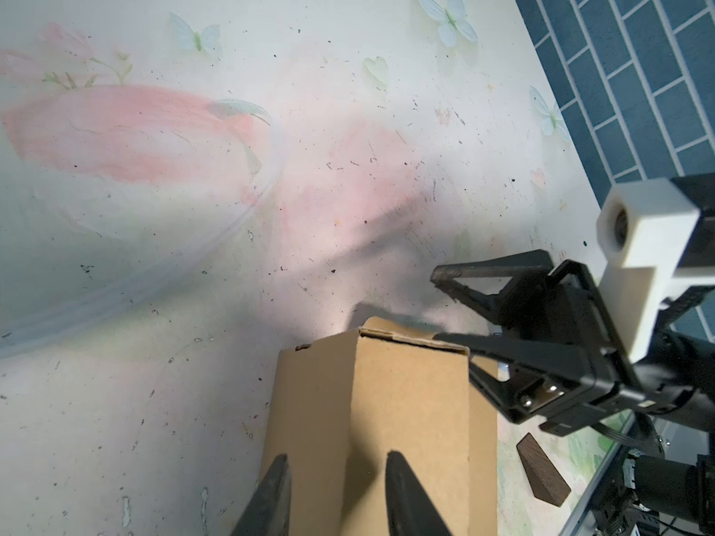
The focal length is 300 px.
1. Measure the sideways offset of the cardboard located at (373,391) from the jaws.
Right: 16 millimeters.
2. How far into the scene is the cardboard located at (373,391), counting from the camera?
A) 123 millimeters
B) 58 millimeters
A
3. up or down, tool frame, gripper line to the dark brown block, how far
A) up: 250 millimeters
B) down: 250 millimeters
B
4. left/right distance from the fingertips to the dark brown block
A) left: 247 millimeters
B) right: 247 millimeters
B
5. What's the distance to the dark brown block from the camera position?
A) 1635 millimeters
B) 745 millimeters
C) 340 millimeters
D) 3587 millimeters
C
